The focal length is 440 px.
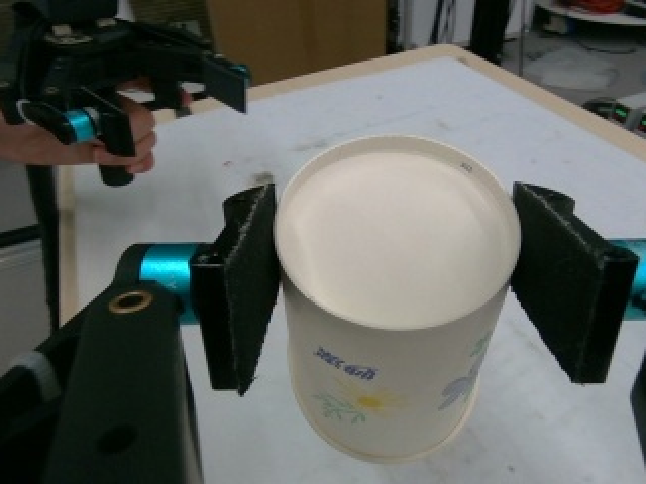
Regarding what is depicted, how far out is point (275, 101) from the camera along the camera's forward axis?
56.0 cm

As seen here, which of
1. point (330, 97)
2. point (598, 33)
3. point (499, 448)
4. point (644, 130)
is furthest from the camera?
point (598, 33)

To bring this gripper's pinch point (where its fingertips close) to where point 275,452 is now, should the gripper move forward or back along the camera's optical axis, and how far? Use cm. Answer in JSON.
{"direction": "forward", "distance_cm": 12.6}

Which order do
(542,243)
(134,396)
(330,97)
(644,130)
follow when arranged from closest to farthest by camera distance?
1. (134,396)
2. (542,243)
3. (330,97)
4. (644,130)

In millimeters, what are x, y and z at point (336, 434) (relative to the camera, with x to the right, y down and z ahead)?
(4, 56, 128)

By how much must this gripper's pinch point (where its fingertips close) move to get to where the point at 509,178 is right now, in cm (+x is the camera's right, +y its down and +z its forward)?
(15.8, -6.7, 28.9)

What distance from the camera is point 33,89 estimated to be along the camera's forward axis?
0.247 m

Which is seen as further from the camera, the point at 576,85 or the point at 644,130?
the point at 576,85

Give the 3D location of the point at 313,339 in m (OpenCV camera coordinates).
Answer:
(-0.002, 0.021, 0.097)

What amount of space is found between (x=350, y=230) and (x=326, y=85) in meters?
0.529

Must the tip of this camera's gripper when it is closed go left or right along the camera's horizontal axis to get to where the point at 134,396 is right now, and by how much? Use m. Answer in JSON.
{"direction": "left", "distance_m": 0.040}

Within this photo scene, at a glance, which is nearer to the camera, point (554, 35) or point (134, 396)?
point (134, 396)

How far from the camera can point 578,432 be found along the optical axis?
226 millimetres

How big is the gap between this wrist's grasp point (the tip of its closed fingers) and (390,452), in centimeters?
5.8

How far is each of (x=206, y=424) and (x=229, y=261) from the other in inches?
8.29

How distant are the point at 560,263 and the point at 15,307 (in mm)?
1389

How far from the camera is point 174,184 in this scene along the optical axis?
0.440m

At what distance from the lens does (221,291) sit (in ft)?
0.245

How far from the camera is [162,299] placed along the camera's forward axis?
0.070 meters

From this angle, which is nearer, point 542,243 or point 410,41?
point 542,243

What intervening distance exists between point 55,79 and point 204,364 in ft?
0.591

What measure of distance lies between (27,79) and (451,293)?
0.857 feet

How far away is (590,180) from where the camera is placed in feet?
1.268

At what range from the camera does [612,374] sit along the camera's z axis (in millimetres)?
248

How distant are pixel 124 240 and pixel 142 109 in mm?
118

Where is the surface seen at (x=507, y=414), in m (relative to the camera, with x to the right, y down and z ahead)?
(0.104, 0.097, 0.238)

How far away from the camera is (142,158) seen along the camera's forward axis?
0.341 meters
